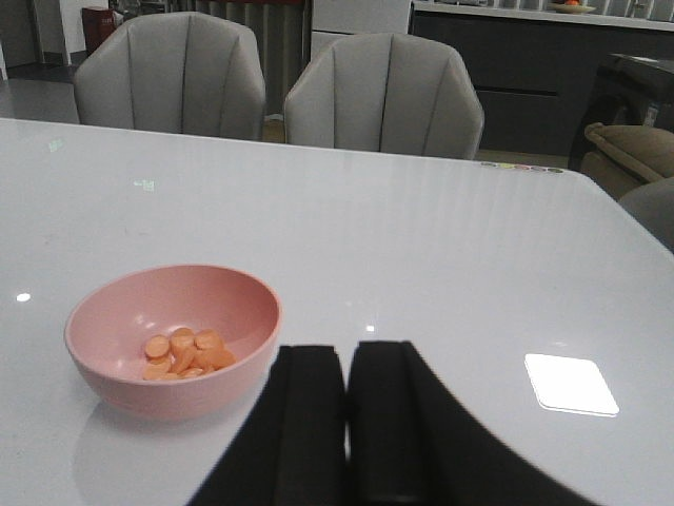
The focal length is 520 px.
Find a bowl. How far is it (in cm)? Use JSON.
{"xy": [143, 305], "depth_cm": 37.9}
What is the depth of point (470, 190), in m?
0.771
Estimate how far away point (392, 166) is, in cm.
85.2
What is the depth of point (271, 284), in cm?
49.7
